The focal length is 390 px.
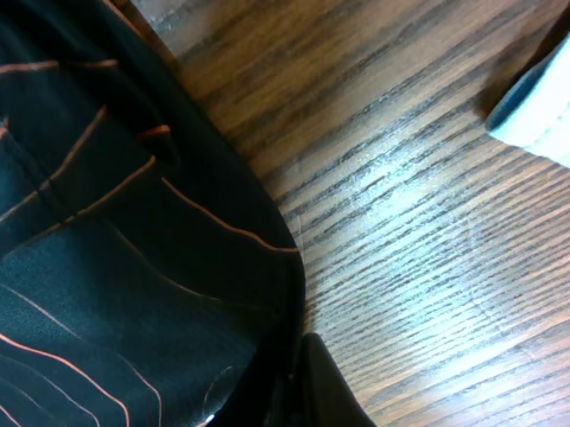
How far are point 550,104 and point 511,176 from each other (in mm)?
18

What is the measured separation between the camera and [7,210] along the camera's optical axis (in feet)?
0.244

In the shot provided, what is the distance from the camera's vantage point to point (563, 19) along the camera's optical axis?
6.0 cm

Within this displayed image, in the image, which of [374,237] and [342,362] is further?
[342,362]

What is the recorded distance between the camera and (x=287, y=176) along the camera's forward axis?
0.074 m

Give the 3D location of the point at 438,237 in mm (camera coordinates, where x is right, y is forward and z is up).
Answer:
(34, 85, -5)

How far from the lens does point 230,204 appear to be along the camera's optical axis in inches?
3.03

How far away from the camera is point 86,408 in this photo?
117mm

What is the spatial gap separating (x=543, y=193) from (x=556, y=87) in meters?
0.027

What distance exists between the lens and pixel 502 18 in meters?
0.059

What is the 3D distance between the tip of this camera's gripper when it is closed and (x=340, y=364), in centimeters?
2.4

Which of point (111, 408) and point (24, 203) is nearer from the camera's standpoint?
point (24, 203)

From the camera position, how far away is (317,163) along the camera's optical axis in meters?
0.072

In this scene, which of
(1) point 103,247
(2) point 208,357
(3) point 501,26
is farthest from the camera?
(2) point 208,357

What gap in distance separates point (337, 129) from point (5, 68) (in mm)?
55

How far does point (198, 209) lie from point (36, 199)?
31 mm

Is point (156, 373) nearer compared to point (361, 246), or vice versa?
point (361, 246)

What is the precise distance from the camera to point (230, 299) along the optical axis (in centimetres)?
9.2

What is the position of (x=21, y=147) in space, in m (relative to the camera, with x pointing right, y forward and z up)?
(-0.046, 0.068, 0.012)

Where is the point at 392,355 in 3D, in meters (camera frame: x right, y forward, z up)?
(0.031, 0.110, -0.041)

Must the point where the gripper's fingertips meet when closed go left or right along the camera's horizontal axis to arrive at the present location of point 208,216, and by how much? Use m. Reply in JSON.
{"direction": "left", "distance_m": 0.017}

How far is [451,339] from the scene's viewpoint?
10.7cm

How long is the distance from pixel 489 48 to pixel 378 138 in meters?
0.023

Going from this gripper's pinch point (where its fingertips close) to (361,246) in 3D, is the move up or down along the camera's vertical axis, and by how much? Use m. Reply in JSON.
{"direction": "up", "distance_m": 0.027}

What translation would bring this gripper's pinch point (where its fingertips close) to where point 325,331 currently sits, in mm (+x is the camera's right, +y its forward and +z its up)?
(10, 7, 3)

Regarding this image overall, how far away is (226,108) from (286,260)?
0.120 feet

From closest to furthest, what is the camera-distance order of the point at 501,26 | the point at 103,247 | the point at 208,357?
the point at 501,26
the point at 103,247
the point at 208,357
